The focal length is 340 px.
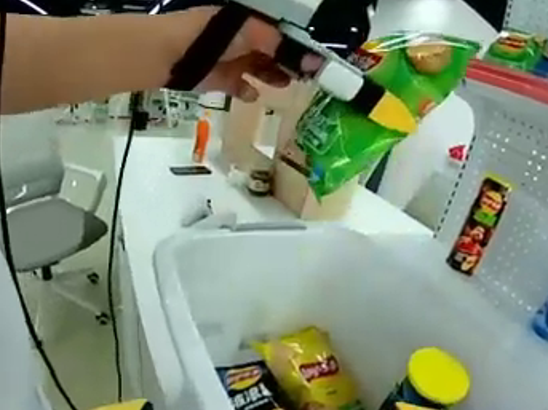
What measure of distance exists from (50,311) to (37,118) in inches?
35.36

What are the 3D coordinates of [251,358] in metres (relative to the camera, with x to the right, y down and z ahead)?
(-0.034, 0.224, 0.458)

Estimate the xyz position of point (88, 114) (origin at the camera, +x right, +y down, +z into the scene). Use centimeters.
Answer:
(-321.6, -167.7, 513.1)

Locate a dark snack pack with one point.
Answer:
[483,225]

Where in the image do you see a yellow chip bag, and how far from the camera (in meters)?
(312,375), 0.402 meters

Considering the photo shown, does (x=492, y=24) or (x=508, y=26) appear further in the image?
(x=492, y=24)

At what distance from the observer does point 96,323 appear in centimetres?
133.2

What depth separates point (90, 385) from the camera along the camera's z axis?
1.023 metres

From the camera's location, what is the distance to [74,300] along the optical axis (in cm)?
139.9

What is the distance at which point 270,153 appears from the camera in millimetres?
1302

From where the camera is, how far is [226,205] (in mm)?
1063

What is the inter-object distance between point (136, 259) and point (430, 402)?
2.043ft

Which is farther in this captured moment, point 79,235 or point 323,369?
point 79,235

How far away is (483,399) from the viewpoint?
0.269m

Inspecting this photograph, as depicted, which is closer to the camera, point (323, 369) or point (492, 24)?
point (323, 369)

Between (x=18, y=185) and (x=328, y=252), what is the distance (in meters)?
1.414

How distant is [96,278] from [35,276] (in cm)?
35.4

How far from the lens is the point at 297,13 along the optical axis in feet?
0.692

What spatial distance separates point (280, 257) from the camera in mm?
444

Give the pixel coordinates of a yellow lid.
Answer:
[435,380]

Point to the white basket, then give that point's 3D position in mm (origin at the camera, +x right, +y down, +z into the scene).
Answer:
(214, 388), at (-39, 118, 193)
